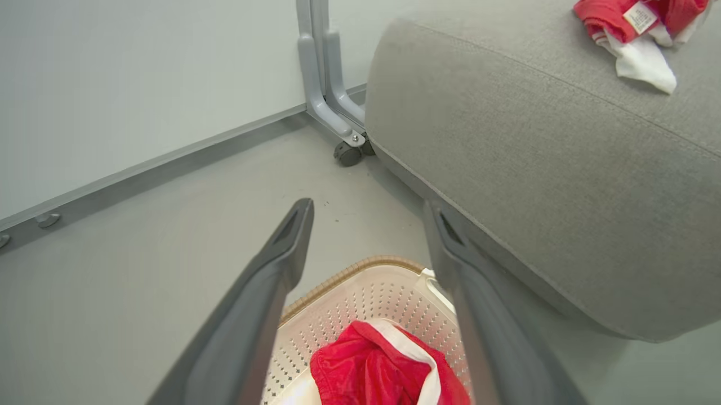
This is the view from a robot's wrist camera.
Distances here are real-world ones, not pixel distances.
| straight-line distance pixel (419, 341) to pixel (550, 154) | 28.2cm |
| depth reading for the grey fabric seat located at (534, 169) | 31.1cm |
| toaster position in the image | not in frame |
